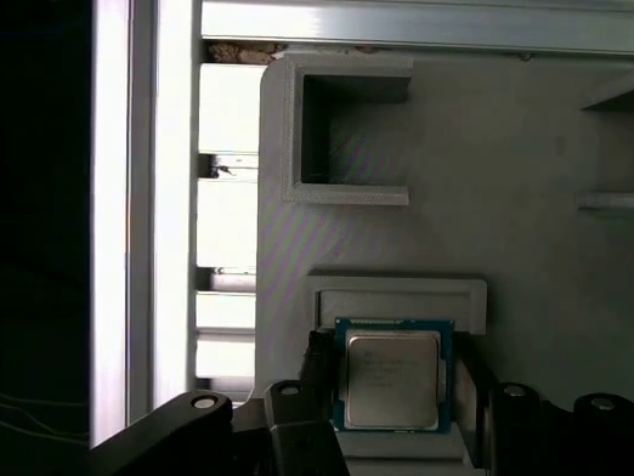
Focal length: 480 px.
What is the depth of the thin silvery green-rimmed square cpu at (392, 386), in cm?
15.3
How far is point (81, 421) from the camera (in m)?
1.023
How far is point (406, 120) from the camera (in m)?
0.162
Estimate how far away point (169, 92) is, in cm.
16.8
